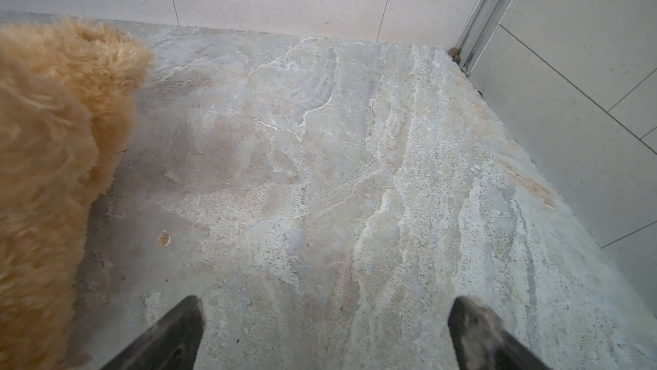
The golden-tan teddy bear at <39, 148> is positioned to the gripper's left.
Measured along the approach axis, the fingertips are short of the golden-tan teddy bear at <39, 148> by 1 cm.
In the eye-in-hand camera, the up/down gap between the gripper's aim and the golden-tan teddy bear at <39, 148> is 6 cm up.
